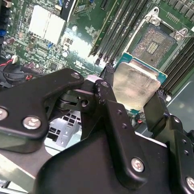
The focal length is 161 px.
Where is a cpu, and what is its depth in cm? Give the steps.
Position in the image: (135, 82)
Edges: (114, 73), (152, 95)
Apparent span = √((152 - 114)² + (95 - 73)²) = 44 px
Actual span ≈ 4.1 cm
Distance from the camera = focal length × actual span / apparent span = 161 × 4.1 / 44 = 15.0 cm
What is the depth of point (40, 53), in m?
0.267
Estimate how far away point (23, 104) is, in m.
0.065
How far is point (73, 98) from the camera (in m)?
0.100
